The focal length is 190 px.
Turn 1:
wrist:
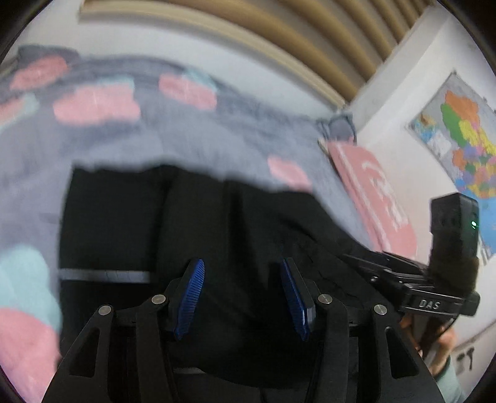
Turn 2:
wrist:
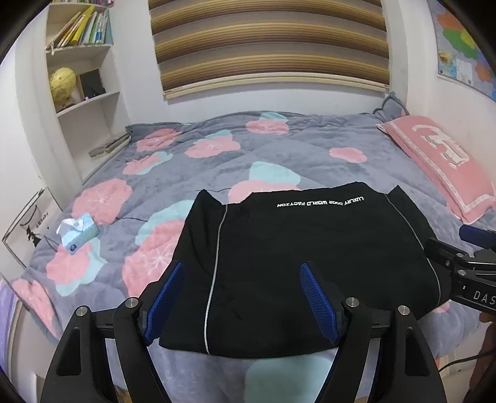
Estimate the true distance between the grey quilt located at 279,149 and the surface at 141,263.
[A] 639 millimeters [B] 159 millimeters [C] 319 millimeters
[A] 639 millimeters
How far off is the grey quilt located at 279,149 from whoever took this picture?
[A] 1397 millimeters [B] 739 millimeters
[B] 739 millimeters
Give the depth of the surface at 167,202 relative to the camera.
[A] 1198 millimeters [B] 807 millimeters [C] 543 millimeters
[C] 543 millimeters
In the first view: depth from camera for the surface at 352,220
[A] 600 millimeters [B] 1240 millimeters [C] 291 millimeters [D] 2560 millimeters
[A] 600 millimeters
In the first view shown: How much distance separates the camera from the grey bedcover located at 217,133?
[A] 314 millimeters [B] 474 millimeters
[B] 474 millimeters
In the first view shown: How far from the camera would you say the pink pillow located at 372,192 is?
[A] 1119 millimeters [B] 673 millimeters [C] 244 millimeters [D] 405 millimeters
[B] 673 millimeters
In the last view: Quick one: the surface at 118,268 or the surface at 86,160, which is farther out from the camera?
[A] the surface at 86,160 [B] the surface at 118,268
[A] the surface at 86,160
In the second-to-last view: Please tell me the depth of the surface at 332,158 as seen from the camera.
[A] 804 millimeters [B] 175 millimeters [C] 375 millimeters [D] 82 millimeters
[A] 804 millimeters
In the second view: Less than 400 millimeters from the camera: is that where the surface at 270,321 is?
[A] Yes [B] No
[A] Yes
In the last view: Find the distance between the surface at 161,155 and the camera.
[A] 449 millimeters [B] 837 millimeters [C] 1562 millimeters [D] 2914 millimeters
[B] 837 millimeters
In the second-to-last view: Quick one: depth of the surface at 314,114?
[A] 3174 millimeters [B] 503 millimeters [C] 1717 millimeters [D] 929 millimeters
[D] 929 millimeters
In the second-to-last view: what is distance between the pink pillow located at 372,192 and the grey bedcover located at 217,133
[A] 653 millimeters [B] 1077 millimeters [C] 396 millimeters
[A] 653 millimeters
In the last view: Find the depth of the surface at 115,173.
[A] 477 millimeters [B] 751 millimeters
[B] 751 millimeters
